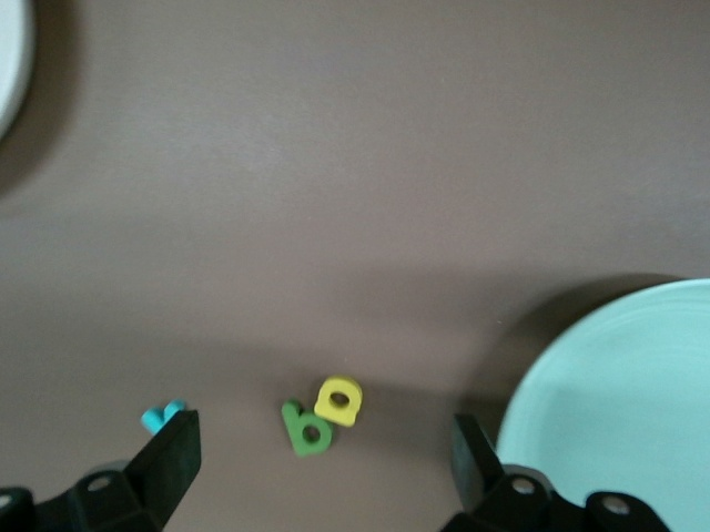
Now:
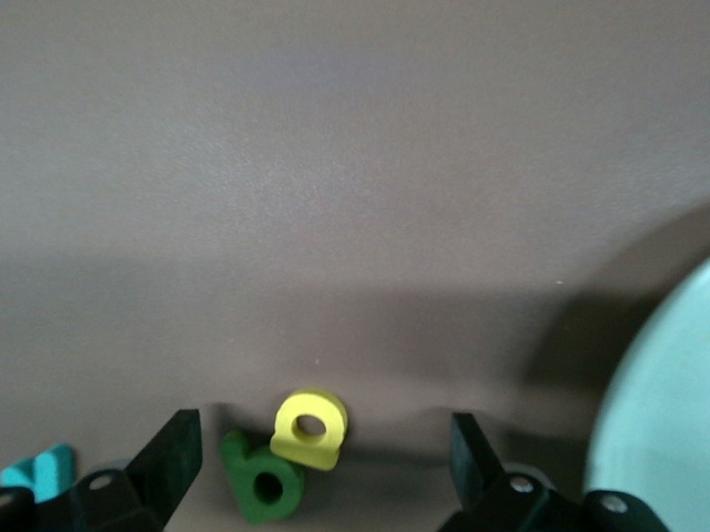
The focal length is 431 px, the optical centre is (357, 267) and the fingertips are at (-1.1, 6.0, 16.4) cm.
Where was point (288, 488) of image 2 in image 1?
[324, 435]
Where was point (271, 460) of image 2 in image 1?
[314, 417]
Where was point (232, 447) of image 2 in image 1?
[290, 407]
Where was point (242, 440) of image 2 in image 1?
[296, 404]
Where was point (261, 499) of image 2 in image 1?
[307, 440]
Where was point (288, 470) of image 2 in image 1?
[325, 424]
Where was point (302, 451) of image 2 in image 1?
[333, 413]
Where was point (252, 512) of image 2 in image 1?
[301, 448]
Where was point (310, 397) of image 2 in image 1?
[339, 382]
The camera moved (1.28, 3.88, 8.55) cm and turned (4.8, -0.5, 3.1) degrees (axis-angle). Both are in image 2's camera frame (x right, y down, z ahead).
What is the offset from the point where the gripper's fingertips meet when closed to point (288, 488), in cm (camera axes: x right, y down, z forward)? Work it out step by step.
In image 1: (324, 435)
Lens distortion: small
Without the rotation = (324, 435) rotated by (-4.8, 0.5, -3.1) degrees = (337, 480)
Shift in x = 337 - 288 = 49 px
Pixels from centre = 337 - 357 = -20 px
Depth = (focal length * move right - pixels from centre * move ahead) / shift = (431 * 1.28 - (-20) * 8.55) / 49 = (551.68 - (-171)) / 49 = 722.68 / 49 = 14.7 cm
Right of the camera = (x - centre x) * depth / focal length = (288 - 357) * 14.7 / 431 = -2.4 cm
Down from the camera = (y - centre y) * depth / focal length = (488 - 267) * 14.7 / 431 = 7.5 cm
From the fingertips = (right, down, depth) - fingertips = (-2.4, 7.5, 14.7) - (-1.1, 6.0, 16.4) = (-1.3, 1.5, -1.7) cm
Would the fingertips close on that exact spot? maybe
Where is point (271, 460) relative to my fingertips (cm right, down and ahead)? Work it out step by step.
In image 1: (314, 417)
Lens distortion: small
Without the rotation = (314, 417) rotated by (-4.8, 0.5, -3.1) degrees = (326, 461)
Shift in x = 326 - 271 = 55 px
Pixels from centre = 326 - 357 = -31 px
Depth = (focal length * move right - pixels from centre * move ahead) / shift = (431 * 1.28 - (-31) * 8.55) / 55 = (551.68 - (-265.05)) / 55 = 816.73 / 55 = 14.8 cm
Right of the camera = (x - centre x) * depth / focal length = (271 - 357) * 14.8 / 431 = -3.0 cm
Down from the camera = (y - centre y) * depth / focal length = (460 - 267) * 14.8 / 431 = 6.6 cm
From the fingertips = (right, down, depth) - fingertips = (-3.0, 6.6, 14.8) - (-1.1, 6.0, 16.4) = (-1.9, 0.6, -1.6) cm
Would the fingertips close on that exact spot? yes
